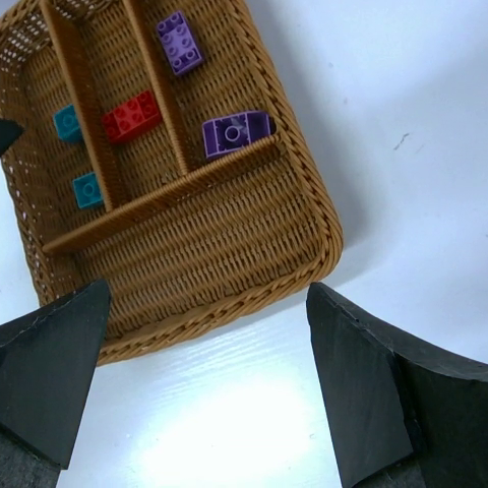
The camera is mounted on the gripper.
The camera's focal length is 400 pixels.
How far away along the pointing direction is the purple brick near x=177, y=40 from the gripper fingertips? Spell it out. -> thirty-four centimetres
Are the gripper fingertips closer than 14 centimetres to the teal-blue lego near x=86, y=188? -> no
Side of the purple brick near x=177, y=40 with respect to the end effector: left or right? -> left
